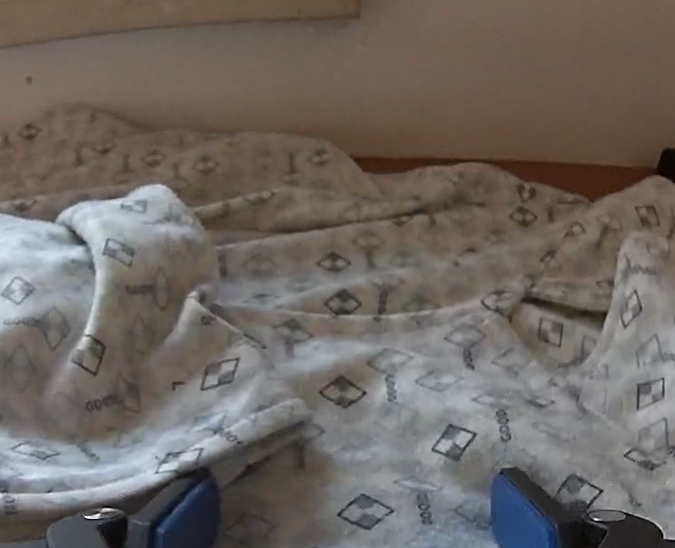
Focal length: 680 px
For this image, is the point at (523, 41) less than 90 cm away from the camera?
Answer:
yes
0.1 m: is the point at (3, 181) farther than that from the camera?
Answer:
yes
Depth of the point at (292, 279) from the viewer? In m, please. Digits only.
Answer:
0.245
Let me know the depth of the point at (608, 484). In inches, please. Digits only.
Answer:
5.9
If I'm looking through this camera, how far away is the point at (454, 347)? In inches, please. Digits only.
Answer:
8.1
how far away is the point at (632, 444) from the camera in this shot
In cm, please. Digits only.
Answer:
16.4
